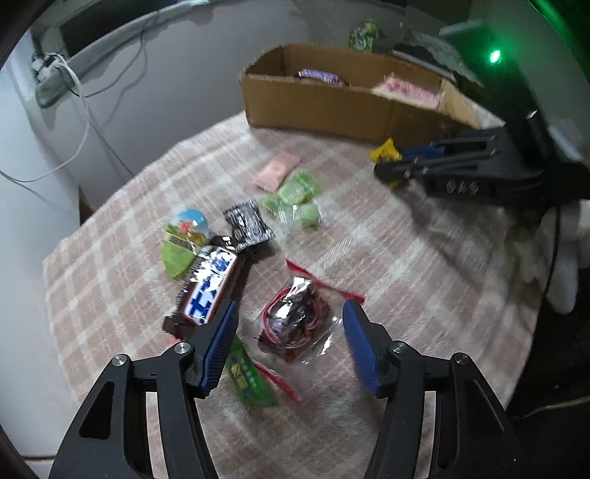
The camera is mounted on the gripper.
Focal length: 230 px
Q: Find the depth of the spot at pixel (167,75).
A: 397 mm.
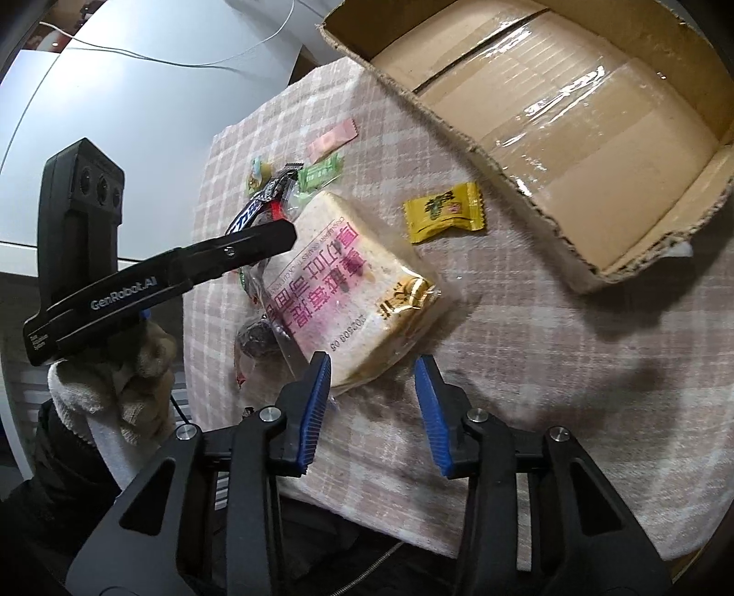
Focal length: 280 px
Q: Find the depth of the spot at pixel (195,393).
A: 327 mm.
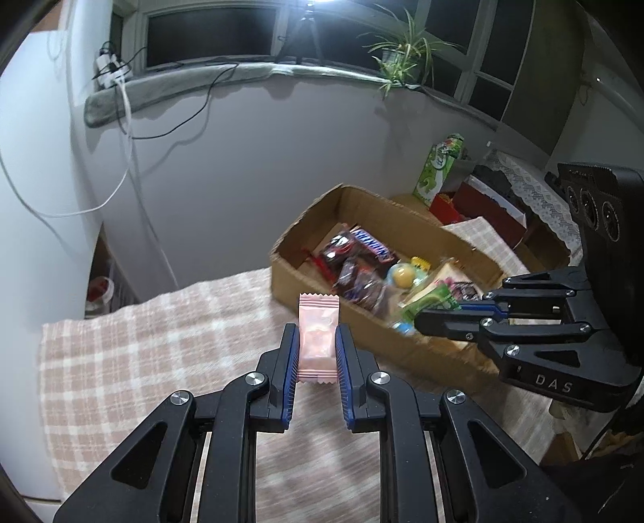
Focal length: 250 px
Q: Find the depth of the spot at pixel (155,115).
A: 369 mm.
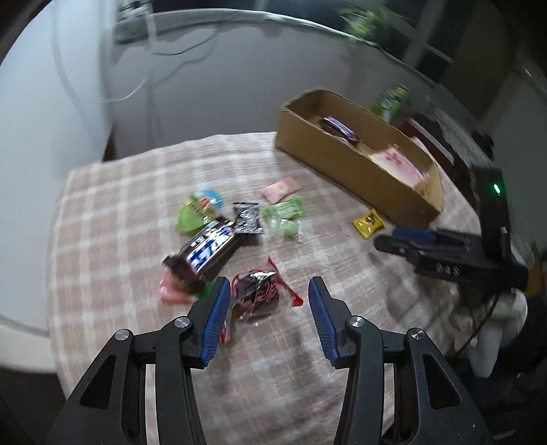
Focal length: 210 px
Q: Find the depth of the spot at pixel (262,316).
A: 168 mm.
